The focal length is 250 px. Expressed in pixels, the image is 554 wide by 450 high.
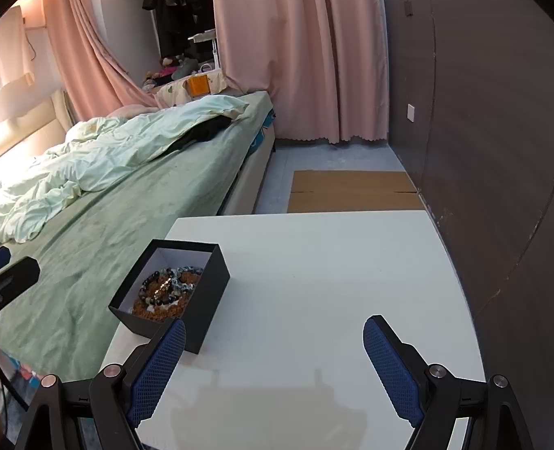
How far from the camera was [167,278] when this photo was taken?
0.29m

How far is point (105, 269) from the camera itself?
36.3 cm

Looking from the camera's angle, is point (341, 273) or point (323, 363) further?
point (341, 273)

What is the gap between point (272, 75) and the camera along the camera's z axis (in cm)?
142.4

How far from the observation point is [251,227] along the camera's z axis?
39.1 centimetres

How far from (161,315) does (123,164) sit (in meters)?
0.67

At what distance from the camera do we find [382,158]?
1.49m

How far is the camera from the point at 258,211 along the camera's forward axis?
1.19 metres

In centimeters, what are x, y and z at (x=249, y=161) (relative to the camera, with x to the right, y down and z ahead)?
(-11.4, -26.8, 102.6)

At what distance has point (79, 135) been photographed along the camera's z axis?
1111 mm

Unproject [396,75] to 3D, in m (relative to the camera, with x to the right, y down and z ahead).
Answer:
(0.727, -0.940, 1.222)

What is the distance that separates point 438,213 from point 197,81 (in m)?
1.48

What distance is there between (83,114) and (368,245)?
2.52 m

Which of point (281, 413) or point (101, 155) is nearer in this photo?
point (281, 413)

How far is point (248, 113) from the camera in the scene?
104.8 cm

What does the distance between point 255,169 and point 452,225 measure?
84.6cm

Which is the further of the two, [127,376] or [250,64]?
[250,64]

